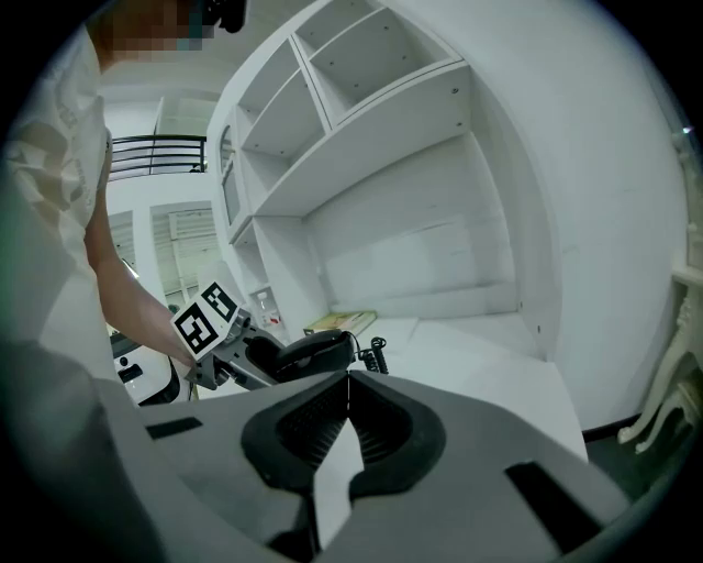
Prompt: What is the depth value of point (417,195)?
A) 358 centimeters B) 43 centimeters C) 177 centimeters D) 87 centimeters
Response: B

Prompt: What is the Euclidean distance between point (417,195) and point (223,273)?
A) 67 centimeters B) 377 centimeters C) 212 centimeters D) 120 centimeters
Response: A

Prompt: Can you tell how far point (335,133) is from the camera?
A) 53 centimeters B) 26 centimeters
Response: B

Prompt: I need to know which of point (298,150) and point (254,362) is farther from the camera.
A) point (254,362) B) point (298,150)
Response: B

